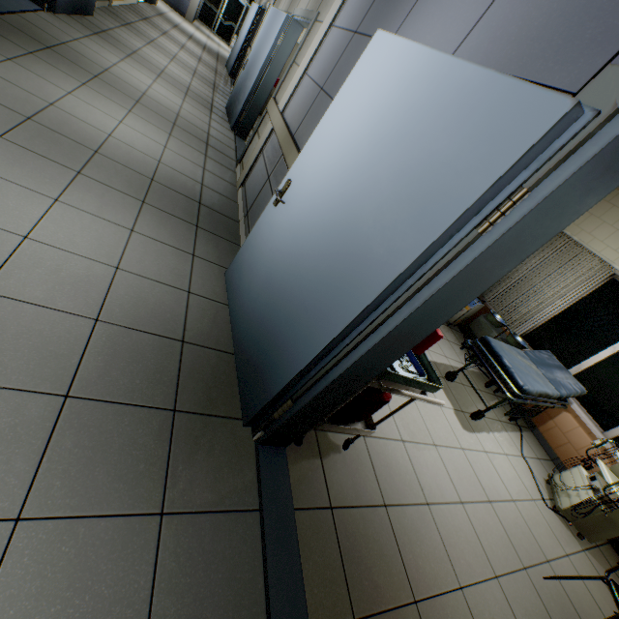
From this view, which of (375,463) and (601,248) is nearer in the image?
(375,463)

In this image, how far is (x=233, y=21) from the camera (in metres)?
16.1

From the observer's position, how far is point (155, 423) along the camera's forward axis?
162 centimetres

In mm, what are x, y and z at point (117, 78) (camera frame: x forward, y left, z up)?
(4430, 2748, 3302)

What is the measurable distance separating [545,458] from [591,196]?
504cm

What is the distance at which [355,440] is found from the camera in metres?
2.43

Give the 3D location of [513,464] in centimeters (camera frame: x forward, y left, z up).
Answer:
(377, -248, -189)

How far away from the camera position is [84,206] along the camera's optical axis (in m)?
2.36

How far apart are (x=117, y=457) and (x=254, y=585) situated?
858mm

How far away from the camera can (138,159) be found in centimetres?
330

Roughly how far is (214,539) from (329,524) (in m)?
0.71

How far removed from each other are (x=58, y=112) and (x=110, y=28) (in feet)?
15.3

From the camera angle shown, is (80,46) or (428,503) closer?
(428,503)

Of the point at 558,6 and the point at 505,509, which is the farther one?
the point at 505,509

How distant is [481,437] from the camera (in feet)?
12.3

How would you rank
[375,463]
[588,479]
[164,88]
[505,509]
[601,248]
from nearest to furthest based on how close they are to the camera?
[375,463] < [505,509] < [588,479] < [601,248] < [164,88]

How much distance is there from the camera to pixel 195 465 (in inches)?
63.2

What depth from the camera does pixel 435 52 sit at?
138 cm

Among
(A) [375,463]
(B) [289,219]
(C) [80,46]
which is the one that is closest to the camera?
(B) [289,219]

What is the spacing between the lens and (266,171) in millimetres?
3543

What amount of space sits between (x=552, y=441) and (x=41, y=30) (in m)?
9.09

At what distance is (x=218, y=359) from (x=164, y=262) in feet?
3.12

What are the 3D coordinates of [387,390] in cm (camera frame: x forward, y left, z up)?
(159, -40, -41)
